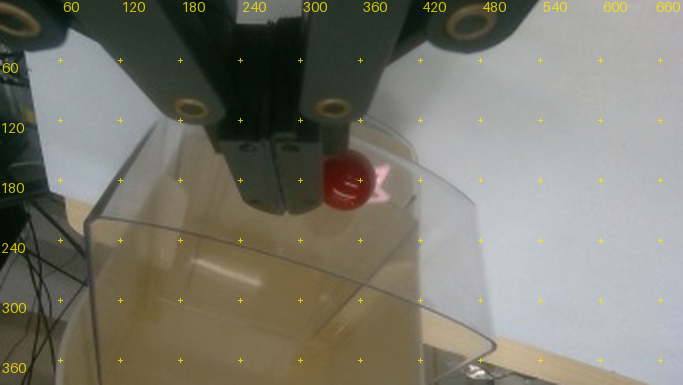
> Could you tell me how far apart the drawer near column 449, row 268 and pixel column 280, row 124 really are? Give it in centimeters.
7.8 cm
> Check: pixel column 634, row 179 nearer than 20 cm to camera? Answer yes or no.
No
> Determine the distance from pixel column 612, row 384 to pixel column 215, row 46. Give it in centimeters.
64.0 cm
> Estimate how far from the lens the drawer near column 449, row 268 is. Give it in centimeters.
13.3 cm
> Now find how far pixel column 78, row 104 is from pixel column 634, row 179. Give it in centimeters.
37.9 cm
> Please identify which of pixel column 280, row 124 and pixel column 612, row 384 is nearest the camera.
Pixel column 280, row 124
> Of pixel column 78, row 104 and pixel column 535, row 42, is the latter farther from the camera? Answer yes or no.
No
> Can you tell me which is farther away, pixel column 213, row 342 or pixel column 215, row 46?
Pixel column 213, row 342
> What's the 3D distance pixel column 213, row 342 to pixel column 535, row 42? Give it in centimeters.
26.3 cm
